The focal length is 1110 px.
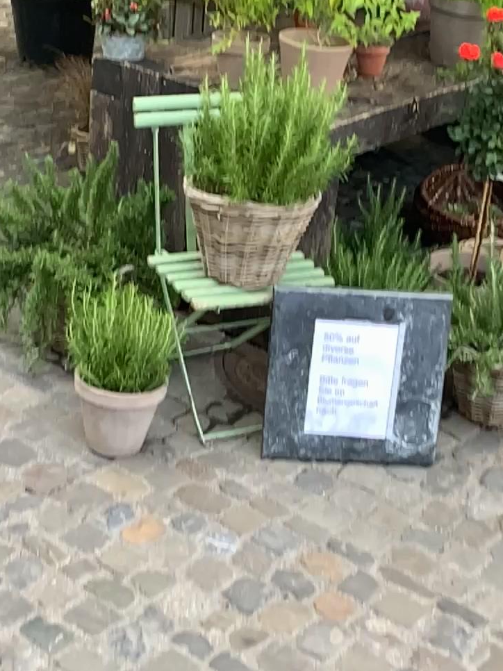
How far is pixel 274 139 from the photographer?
2.67 meters

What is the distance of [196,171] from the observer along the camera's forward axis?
2729 millimetres

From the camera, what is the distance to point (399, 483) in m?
2.80

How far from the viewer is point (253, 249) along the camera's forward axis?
2777mm

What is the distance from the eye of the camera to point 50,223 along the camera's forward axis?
127 inches

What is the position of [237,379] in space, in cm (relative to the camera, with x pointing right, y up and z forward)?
(-4, -12, 308)

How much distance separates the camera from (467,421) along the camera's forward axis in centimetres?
306

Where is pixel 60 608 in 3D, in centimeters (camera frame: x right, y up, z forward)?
(-38, -54, 223)

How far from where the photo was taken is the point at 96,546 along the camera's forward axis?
7.94ft

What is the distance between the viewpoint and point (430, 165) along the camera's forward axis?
4200mm

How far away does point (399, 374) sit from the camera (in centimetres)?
283

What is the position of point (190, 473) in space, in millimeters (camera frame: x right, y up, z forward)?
(-148, -335, 2732)
